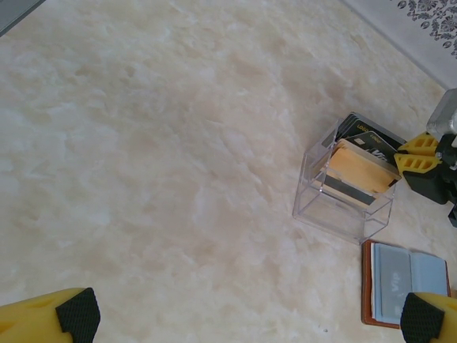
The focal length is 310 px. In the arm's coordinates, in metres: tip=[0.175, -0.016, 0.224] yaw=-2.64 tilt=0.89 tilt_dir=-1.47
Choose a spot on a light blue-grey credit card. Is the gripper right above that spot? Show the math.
Light blue-grey credit card: pixel (395, 273)
Going straight down, the gripper lands at: (144, 303)
Offset right in the image: about 0.303 m
Offset up in the image: about 0.039 m
Image right, in the arm's axes = (cos(yaw), sin(yaw)) = (cos(-2.64), sin(-2.64)) = (-0.877, -0.481)
Image up, in the arm's axes = (-sin(yaw), cos(yaw)) = (0.481, -0.877)
Move = offset right * image right + offset up * image up = 0.303 * (-0.877, -0.481) + 0.039 * (0.481, -0.877) = (-0.247, -0.180) m
New position = tip + move = (0.175, -0.016) + (-0.247, -0.180) = (-0.072, -0.196) m
Distance to move = sqrt((-0.247)^2 + (-0.180)^2) = 0.306 m
Lined up (within 0.02 m)? 0.306 >= 0.02, so no
